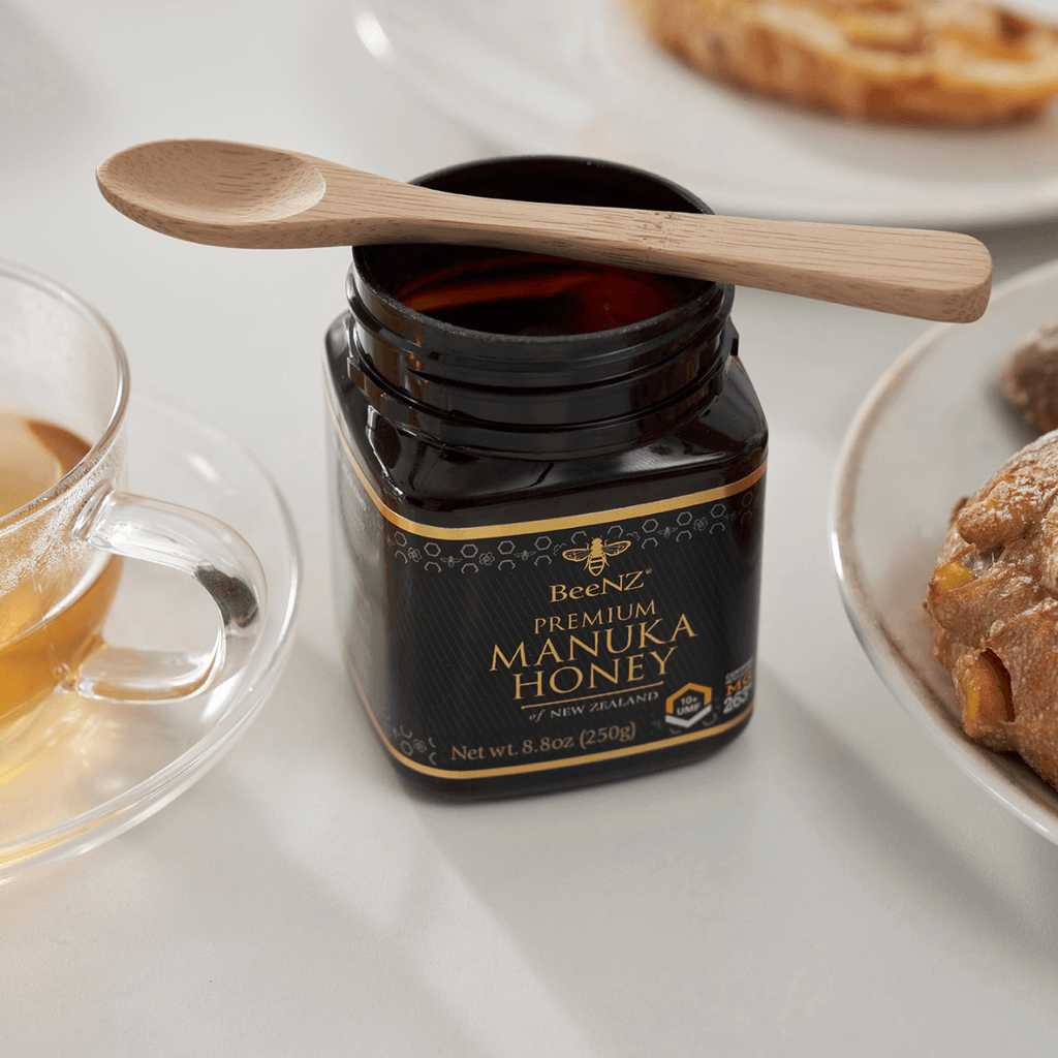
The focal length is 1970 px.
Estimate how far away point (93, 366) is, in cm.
34.7
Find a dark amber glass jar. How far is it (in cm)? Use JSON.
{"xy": [542, 501], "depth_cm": 29.1}
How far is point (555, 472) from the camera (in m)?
0.290
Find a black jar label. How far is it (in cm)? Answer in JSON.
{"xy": [549, 628], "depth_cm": 30.6}
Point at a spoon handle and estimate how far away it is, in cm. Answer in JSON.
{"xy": [740, 252], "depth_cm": 28.7}
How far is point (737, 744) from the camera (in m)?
0.344
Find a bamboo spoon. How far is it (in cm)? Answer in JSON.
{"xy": [598, 235], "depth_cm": 29.0}
